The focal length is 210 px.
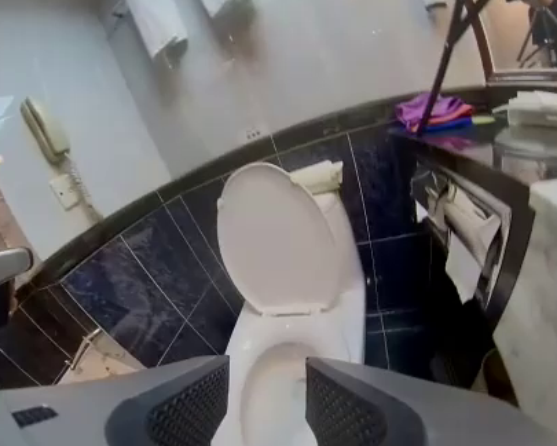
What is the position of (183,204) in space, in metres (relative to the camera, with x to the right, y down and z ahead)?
(-0.408, -0.088, 0.856)

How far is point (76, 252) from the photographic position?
419 mm

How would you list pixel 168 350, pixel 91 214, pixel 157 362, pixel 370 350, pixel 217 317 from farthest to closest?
1. pixel 217 317
2. pixel 370 350
3. pixel 168 350
4. pixel 157 362
5. pixel 91 214

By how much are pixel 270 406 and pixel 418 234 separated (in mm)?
774

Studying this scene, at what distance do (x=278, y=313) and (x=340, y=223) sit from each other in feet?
1.082

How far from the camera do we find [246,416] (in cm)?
41.2

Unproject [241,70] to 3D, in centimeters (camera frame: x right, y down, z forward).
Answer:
(-11.0, -48.1, 59.1)

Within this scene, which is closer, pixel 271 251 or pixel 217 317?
pixel 271 251

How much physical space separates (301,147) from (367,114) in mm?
223

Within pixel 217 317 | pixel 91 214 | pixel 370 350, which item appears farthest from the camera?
pixel 217 317

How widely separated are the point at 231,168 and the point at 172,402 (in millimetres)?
751

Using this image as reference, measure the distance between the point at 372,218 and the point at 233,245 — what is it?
1.595ft

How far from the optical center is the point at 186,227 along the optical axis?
842 mm

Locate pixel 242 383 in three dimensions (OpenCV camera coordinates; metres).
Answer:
(-0.095, 0.430, 0.457)

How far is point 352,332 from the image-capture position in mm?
478

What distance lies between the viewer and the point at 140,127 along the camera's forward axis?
71.5cm

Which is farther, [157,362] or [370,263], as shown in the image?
[370,263]

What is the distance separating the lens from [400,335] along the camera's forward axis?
2.440 feet

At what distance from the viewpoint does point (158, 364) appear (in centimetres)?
53.7

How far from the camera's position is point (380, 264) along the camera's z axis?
78.1 centimetres

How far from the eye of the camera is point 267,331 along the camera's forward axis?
0.568 metres

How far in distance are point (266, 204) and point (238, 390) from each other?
0.509 metres

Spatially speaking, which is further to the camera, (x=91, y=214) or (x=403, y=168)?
(x=403, y=168)
